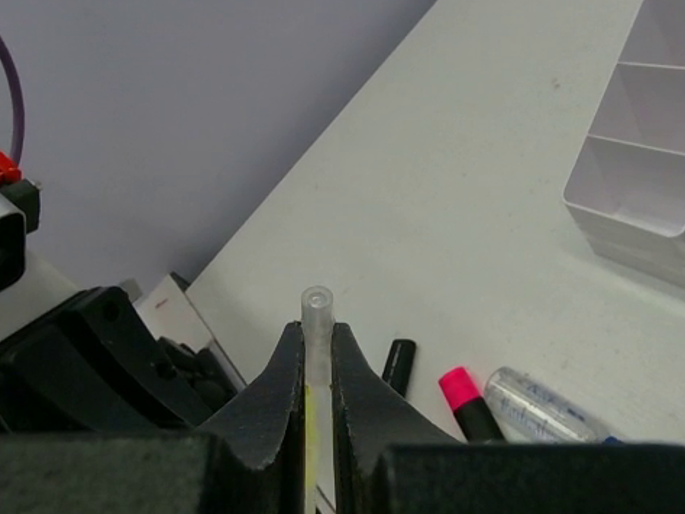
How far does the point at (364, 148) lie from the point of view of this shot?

approx. 75.1 centimeters

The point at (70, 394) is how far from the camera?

approx. 20.4 centimeters

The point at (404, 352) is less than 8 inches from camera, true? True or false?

false

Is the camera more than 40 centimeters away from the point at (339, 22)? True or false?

true

